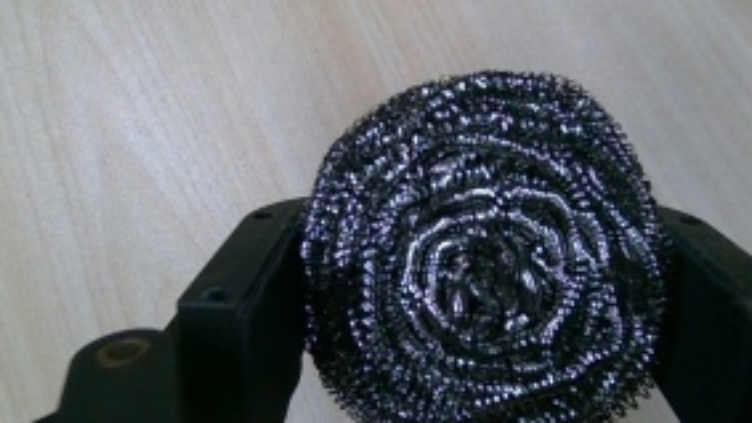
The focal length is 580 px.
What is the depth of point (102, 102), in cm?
14.7
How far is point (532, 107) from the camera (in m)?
0.072
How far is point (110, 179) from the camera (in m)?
0.145
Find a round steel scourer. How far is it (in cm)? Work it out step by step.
Position in the image: (484, 240)
Edges: (306, 270), (662, 270)
Size in pixels = 662 - 306 = 356 px
True size ≈ 4.5 cm
Depth = focal length × true size / size in pixels = 580 × 4.5 / 356 = 7.3 cm
